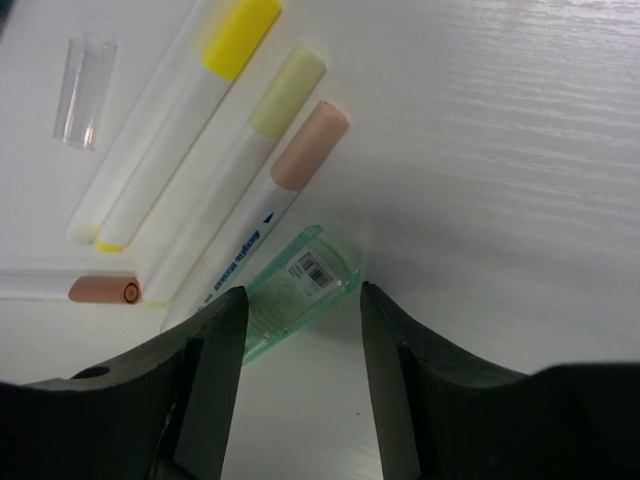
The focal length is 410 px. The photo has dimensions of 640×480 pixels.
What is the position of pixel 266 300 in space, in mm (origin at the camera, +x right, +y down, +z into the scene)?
(-20, 22, 150)

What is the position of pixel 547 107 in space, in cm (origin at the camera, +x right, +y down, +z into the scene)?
(6.6, -3.8, 11.8)

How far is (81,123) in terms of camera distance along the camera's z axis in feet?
0.550

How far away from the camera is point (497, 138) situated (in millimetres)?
124

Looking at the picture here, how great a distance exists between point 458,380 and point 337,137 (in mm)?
93

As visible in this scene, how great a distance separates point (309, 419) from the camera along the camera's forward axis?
0.576ft

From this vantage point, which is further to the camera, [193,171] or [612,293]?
[193,171]

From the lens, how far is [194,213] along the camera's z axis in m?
0.158

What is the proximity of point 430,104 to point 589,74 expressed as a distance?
0.142 feet

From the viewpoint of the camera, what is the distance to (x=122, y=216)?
17.0cm

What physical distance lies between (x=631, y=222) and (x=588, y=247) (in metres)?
0.013

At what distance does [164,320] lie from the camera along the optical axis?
18.1 cm

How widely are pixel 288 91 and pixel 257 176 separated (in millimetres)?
32

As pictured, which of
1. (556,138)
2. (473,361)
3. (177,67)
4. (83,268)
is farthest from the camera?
(83,268)

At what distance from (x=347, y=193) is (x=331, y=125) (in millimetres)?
24

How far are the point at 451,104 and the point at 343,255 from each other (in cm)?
6.2

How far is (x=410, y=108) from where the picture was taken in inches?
5.09

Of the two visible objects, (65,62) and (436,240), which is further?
(65,62)

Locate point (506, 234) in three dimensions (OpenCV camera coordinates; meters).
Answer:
(0.060, -0.002, 0.131)

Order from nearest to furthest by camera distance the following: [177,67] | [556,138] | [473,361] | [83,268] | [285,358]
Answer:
1. [473,361]
2. [556,138]
3. [177,67]
4. [285,358]
5. [83,268]

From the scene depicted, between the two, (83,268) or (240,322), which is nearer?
(240,322)

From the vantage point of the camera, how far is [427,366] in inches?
2.95

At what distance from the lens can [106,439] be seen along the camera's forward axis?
0.054 metres
